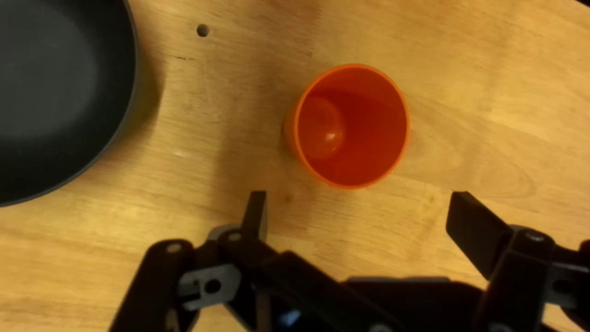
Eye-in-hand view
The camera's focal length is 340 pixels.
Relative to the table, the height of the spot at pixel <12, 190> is two inches.
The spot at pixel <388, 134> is three inches above the table.
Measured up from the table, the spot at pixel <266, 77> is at zero inches.
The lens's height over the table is eleven inches.
